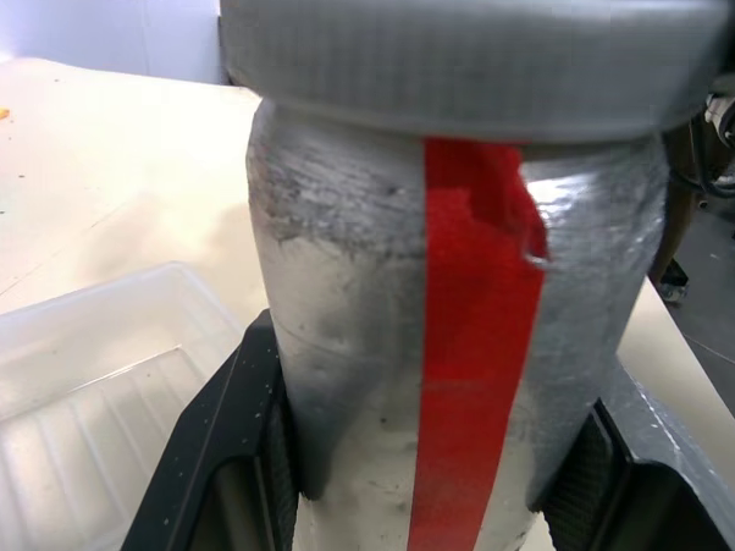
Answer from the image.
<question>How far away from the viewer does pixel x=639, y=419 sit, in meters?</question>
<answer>That's 0.06 meters.</answer>
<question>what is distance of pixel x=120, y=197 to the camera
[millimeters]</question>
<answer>Its depth is about 397 millimeters.</answer>
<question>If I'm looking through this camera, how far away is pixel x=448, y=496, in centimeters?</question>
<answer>Around 6 centimeters.</answer>
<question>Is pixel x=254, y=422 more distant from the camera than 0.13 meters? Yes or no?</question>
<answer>no</answer>
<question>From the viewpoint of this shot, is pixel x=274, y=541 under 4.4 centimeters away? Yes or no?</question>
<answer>no</answer>
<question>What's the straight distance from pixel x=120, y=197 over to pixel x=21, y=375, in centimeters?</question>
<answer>Approximately 20 centimeters.</answer>
